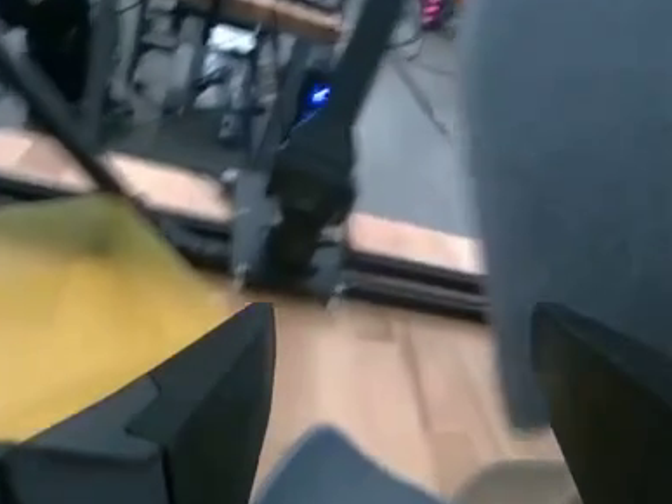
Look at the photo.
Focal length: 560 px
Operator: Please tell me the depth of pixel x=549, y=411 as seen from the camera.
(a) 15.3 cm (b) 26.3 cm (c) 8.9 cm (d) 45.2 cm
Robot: c
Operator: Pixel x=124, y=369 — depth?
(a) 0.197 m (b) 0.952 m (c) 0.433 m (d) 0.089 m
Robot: c
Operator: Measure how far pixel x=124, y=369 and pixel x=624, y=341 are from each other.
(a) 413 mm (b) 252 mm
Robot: a
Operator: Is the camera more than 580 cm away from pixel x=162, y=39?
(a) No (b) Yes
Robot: a
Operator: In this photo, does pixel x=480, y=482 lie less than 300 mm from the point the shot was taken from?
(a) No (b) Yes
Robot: a
